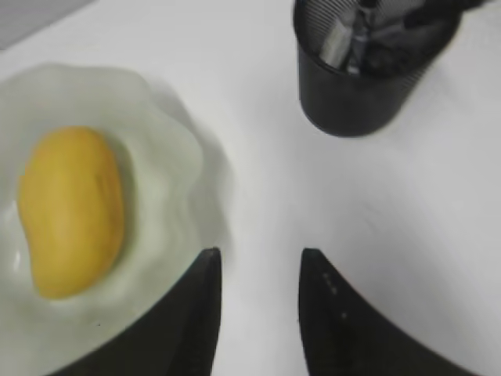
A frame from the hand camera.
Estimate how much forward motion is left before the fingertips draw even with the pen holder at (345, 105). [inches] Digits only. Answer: 4
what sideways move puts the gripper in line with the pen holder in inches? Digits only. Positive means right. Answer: 2
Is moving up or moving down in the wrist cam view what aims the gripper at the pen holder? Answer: up
